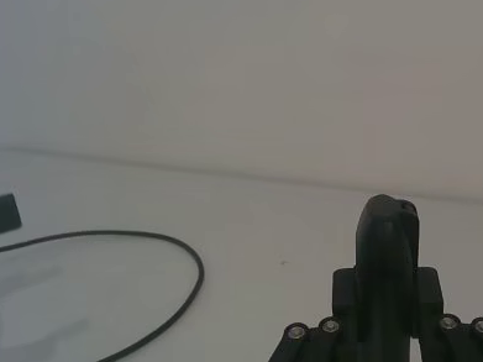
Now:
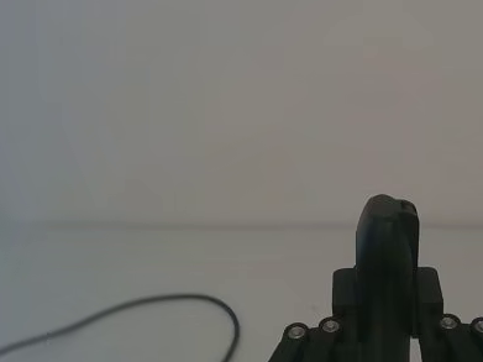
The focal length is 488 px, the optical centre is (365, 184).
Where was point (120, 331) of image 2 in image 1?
[77, 263]
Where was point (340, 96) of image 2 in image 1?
[334, 49]
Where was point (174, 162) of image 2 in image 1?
[151, 98]
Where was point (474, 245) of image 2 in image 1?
[453, 217]
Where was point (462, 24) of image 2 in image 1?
out of view
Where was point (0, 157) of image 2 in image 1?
out of view
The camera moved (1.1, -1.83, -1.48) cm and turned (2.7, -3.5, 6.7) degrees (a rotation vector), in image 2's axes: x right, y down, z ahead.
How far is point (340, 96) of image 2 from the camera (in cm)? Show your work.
Match in image 1: (334, 49)
Lens distortion: small
With the camera's turn undone = (334, 49) rotated by (-2.7, 3.5, -6.7) degrees = (350, 76)
Shift in y = 76 - 96 = -20 px
Pixels from centre = 76 - 184 = -108 px
Depth = (focal length * move down - pixels from centre * move ahead) / shift = (488 * (-1.83) - (-108) * (-1.48)) / (-20) = (-893.04 - 159.84) / (-20) = -1052.88 / (-20) = 52.6 cm
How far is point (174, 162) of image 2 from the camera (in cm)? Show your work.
Match in image 1: (151, 98)
Lens distortion: small
With the camera's turn undone = (151, 98) rotated by (-2.7, 3.5, -6.7) degrees = (180, 146)
Shift in y = 146 - 162 = -16 px
Pixels from centre = 146 - 184 = -38 px
Depth = (focal length * move down - pixels from centre * move ahead) / shift = (488 * (-1.83) - (-38) * (-1.48)) / (-16) = (-893.04 - 56.24) / (-16) = -949.28 / (-16) = 59.3 cm
